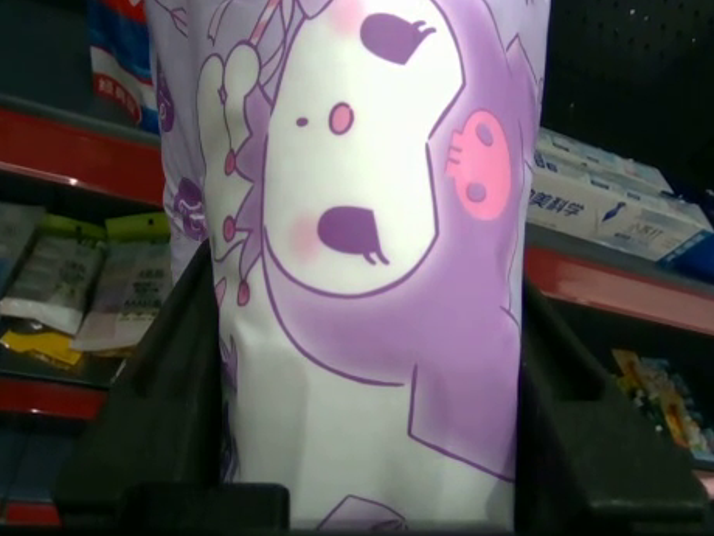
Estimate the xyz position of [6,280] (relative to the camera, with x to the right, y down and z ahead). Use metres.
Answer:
(-0.464, 0.017, 0.637)

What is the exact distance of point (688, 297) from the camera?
1.858 feet

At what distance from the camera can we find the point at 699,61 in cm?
79.4

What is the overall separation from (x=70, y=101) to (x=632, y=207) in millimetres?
486

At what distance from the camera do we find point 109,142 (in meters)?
0.35

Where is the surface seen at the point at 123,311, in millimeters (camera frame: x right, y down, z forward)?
(-312, 58, 656)

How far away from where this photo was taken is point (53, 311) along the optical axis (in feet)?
2.11

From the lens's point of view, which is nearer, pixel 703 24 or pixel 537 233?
pixel 537 233

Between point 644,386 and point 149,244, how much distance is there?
978 millimetres

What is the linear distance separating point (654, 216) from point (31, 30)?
0.57 metres

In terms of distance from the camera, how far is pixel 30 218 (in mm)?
704

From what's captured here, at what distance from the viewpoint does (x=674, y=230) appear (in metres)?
0.53

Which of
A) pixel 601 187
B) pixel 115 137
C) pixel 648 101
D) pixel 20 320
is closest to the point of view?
pixel 115 137

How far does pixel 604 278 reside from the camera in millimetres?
525

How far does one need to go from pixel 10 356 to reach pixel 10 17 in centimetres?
43.1

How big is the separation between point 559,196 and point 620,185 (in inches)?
2.78

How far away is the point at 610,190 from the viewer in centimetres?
49.7

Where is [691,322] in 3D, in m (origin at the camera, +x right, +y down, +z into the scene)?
(0.346, 0.057, 0.582)

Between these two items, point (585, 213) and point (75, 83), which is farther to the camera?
point (585, 213)

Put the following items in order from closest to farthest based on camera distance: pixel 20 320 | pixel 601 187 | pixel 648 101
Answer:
pixel 601 187 → pixel 20 320 → pixel 648 101

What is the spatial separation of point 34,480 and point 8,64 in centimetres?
82.0

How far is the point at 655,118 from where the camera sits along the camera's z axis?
2.804 feet
